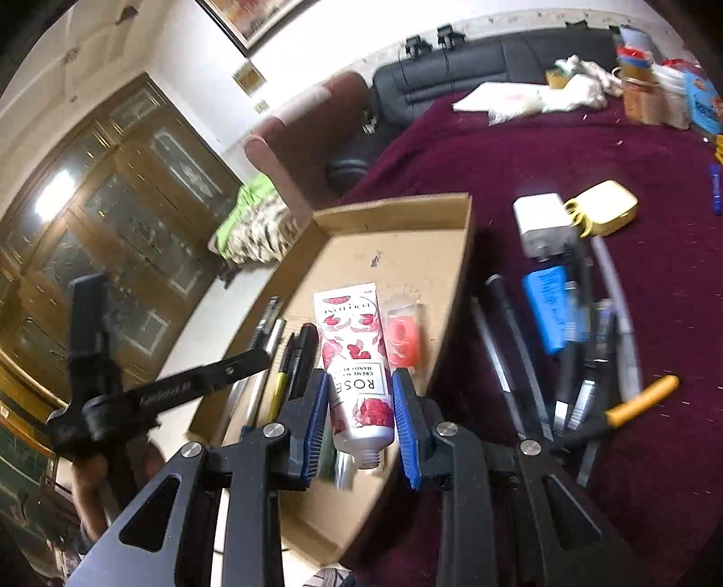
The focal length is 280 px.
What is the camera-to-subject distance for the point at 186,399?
0.122 meters

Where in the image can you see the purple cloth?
(542,149)

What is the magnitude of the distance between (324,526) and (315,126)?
154.8 cm

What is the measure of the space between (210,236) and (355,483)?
10.371ft

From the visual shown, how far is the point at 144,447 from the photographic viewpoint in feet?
0.388

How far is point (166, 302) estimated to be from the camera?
7.822 ft

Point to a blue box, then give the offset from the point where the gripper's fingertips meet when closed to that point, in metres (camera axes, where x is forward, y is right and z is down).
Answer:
(547, 307), offset (0.028, 0.125, -0.034)

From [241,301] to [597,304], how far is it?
2227 millimetres

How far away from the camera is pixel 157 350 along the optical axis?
2.316 meters

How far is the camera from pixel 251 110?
1.980 meters

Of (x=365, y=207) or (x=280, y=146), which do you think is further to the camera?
(x=280, y=146)

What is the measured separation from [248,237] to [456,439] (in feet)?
6.602

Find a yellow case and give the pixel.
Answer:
(606, 208)

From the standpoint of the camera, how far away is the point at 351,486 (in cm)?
15.7

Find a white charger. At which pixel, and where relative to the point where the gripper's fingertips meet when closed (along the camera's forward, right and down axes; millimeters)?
[542, 221], offset (51, 143, -102)

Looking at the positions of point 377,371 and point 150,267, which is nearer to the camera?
point 377,371

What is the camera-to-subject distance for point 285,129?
1.114 meters

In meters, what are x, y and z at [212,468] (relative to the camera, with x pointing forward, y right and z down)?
(0.061, -0.043, 0.047)

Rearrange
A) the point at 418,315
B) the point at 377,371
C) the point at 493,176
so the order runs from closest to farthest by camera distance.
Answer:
the point at 377,371
the point at 418,315
the point at 493,176

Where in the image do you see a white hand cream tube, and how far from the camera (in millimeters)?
(355, 342), 127 millimeters

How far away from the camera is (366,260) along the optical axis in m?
0.290

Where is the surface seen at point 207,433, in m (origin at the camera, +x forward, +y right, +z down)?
(0.236, -0.160, 0.136)
